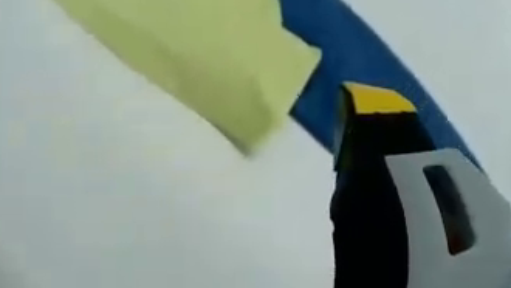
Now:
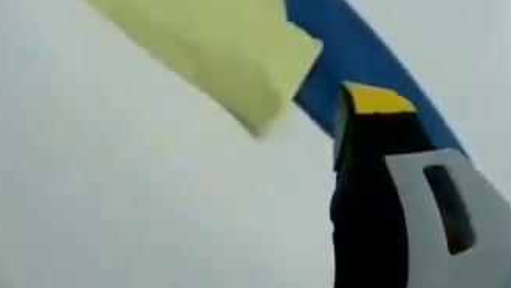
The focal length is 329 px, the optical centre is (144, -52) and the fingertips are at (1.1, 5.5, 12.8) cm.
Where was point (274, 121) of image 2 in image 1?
[267, 138]
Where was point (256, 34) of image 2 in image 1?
[248, 42]
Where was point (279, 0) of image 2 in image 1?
[273, 4]
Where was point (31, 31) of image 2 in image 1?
[10, 44]
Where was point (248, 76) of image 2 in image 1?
[237, 87]
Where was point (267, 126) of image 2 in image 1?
[259, 143]
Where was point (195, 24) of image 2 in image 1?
[182, 33]
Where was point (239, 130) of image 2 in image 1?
[229, 149]
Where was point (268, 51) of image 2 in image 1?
[261, 60]
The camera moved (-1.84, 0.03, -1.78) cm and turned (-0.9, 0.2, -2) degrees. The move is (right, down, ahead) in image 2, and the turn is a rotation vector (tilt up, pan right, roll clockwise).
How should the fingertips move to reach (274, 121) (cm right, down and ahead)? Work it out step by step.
Same point in image 1: (267, 138)
Lens distortion: too large to triangulate
Estimated depth: about 21.8 cm
Right of the camera: about 10.2 cm
Down from the camera: about 13.6 cm
From the fingertips = (right, down, depth) - fingertips = (10.2, 13.6, 21.8) - (1.1, 5.5, 12.8) = (9.1, 8.1, 9.0) cm
If I closed now, would that point be between the fingertips? no
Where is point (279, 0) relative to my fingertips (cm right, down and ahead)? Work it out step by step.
Same point in image 1: (273, 4)
Lens distortion: too large to triangulate
Estimated depth: about 32.2 cm
Right of the camera: about 14.1 cm
Down from the camera: about 5.5 cm
From the fingertips = (right, down, depth) - fingertips = (14.1, 5.5, 32.2) - (1.1, 5.5, 12.8) = (13.0, 0.0, 19.4) cm
If I closed now, would that point be between the fingertips? no
